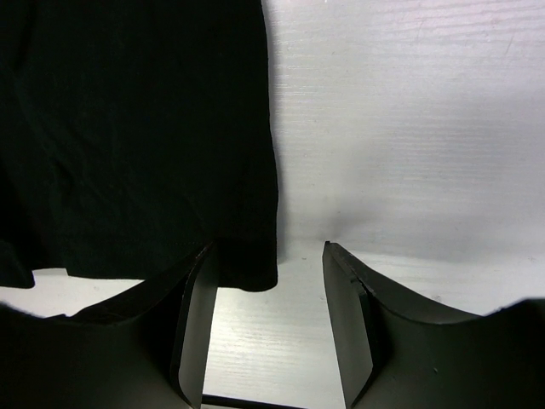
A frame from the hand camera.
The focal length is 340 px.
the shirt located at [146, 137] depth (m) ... 0.146
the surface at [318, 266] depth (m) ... 0.161
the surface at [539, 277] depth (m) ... 0.144
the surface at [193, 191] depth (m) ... 0.153
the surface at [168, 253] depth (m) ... 0.169
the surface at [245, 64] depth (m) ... 0.127
